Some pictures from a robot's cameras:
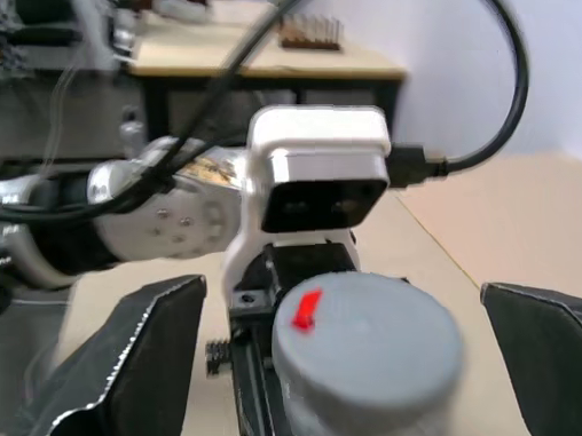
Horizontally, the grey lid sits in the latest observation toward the right.
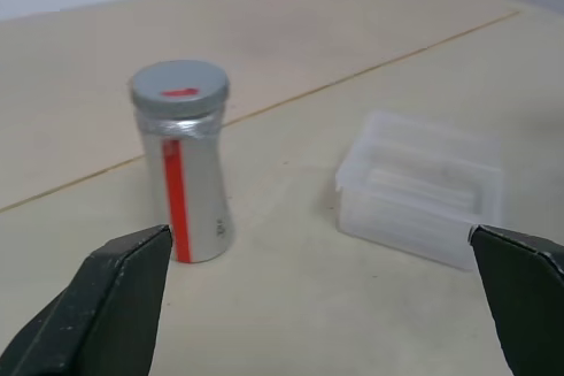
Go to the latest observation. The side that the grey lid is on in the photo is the left.
